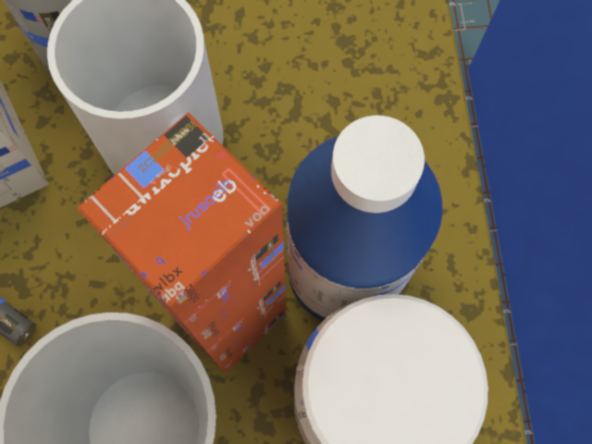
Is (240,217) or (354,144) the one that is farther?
(354,144)

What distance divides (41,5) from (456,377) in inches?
9.85

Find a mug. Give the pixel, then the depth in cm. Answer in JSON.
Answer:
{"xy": [132, 72], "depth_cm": 41.6}

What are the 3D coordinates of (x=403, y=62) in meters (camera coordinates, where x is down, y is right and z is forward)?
(-0.092, 0.062, 0.446)

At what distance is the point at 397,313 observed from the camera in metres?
0.30

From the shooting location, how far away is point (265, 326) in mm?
379

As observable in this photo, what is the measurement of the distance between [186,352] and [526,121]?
0.82 meters

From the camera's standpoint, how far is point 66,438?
355mm

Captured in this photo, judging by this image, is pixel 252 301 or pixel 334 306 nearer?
pixel 252 301

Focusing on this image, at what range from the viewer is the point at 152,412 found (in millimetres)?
385

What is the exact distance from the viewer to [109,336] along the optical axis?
1.095 feet

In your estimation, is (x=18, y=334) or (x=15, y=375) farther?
(x=18, y=334)

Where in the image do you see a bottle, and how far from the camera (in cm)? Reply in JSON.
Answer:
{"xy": [360, 215], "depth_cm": 27.1}

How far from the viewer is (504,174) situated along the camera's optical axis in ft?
3.75

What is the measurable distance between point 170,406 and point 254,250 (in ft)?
0.57

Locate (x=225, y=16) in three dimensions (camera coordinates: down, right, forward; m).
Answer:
(-0.121, -0.041, 0.454)

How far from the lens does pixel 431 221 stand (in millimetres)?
292

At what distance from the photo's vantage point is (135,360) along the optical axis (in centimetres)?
37.0

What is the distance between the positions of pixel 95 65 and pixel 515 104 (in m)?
0.80
